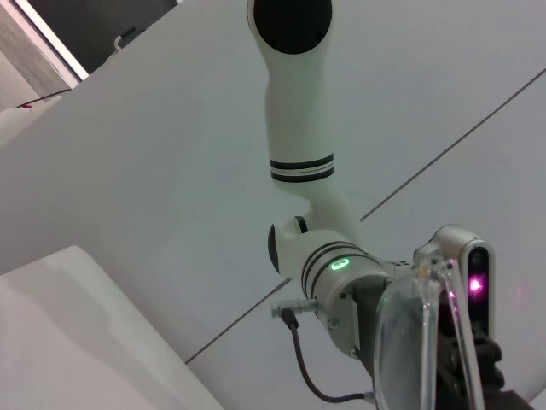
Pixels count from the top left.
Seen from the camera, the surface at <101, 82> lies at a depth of 70.5 centimetres.
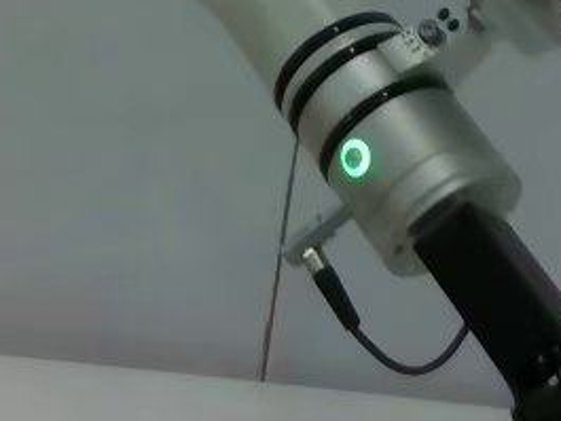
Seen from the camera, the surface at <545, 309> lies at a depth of 45.8 centimetres.
